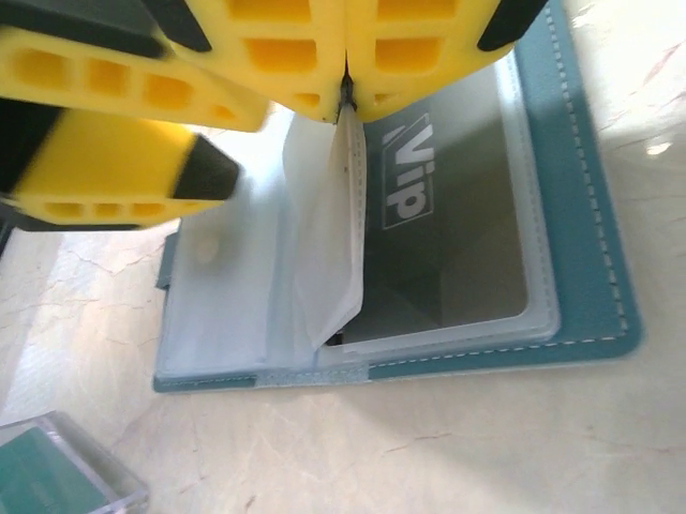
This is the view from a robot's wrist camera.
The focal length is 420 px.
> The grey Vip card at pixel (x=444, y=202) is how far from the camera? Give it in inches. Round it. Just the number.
4
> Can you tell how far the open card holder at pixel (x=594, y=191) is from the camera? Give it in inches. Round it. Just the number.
3
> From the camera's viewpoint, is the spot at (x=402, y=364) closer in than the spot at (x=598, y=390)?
no
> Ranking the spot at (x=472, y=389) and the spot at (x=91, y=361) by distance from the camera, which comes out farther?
spot at (x=91, y=361)
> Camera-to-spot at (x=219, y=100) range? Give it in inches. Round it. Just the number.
4
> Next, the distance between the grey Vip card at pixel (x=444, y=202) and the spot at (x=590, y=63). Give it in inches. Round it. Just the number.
2
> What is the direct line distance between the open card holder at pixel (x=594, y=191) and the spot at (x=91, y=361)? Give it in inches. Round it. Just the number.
9
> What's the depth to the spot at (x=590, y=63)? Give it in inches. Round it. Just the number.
4
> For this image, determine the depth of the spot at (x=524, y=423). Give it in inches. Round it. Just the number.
3
